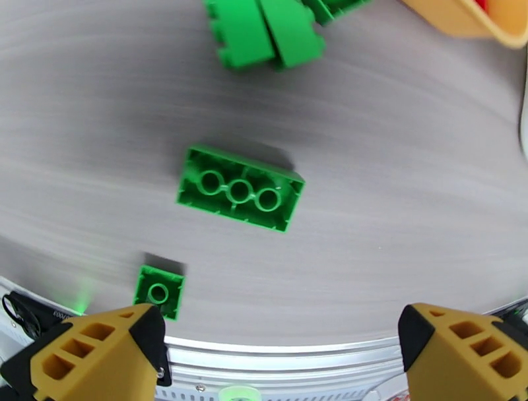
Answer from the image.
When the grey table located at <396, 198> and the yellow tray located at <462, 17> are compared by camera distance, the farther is the grey table.
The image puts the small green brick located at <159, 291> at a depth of 16.4 centimetres.
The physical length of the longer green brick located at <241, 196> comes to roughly 6.2 centimetres.
